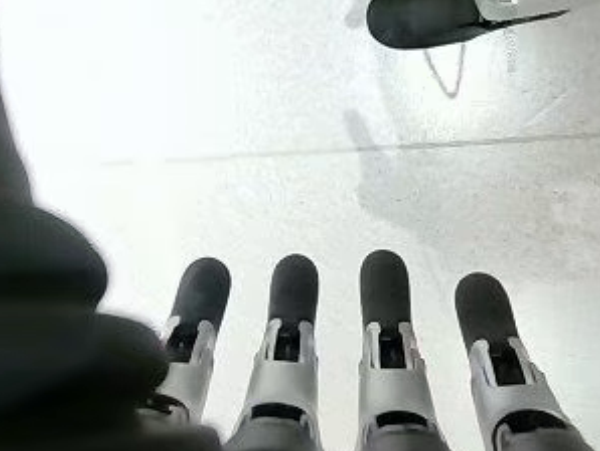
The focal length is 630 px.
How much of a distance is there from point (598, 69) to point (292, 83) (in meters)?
0.30

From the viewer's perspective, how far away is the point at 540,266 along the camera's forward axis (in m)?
0.66

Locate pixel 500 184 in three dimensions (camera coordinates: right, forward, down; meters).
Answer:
(0.205, 0.638, -0.043)

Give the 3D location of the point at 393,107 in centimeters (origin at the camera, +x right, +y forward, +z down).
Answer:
(9.6, 62.8, -12.0)

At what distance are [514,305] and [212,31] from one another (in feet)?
1.40

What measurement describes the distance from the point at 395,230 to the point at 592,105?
0.23 m

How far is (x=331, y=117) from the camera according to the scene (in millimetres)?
640

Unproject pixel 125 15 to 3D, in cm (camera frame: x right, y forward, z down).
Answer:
(-17.7, 63.1, -21.5)

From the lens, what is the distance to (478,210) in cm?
65.1

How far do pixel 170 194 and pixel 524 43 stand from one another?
397 millimetres

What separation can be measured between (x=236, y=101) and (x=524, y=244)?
334 millimetres

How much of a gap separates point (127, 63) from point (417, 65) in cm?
29.9

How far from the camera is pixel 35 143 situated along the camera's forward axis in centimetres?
68.8

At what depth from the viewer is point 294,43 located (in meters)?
0.62

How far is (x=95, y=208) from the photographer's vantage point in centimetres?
70.4

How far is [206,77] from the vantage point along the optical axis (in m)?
0.64

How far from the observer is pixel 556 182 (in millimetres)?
629

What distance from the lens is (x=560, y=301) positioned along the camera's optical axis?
67.3 cm
